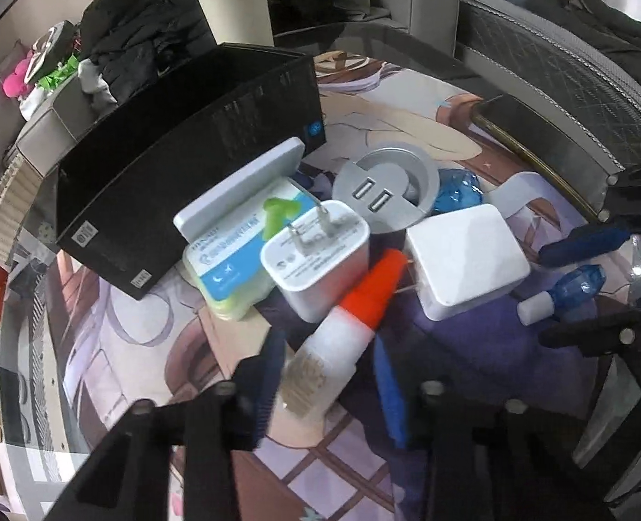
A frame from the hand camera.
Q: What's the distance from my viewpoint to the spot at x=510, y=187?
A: The camera is 6.3 inches from the spot at x=510, y=187.
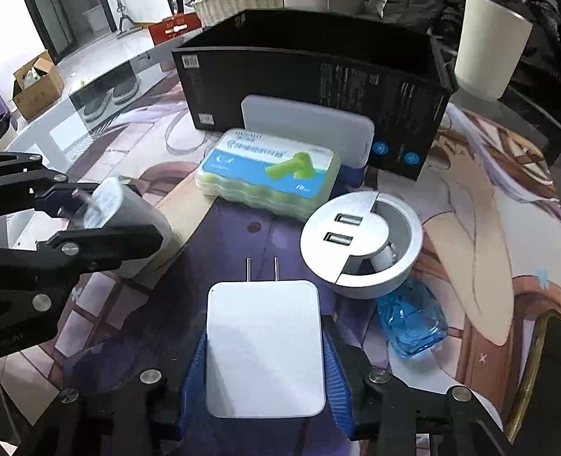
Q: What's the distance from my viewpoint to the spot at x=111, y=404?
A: The camera is 2.4 inches from the spot at x=111, y=404.
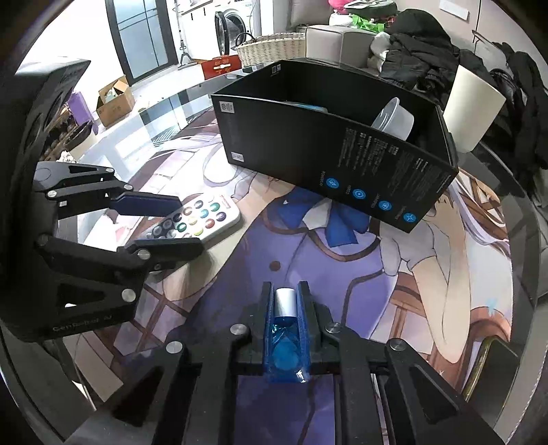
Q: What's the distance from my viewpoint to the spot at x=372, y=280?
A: The camera is 5.2 inches from the spot at x=372, y=280.
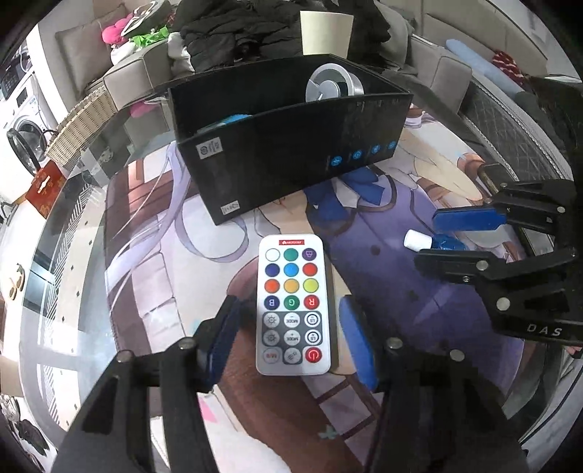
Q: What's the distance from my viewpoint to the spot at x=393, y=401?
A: The camera is 1.8 inches from the spot at x=393, y=401.
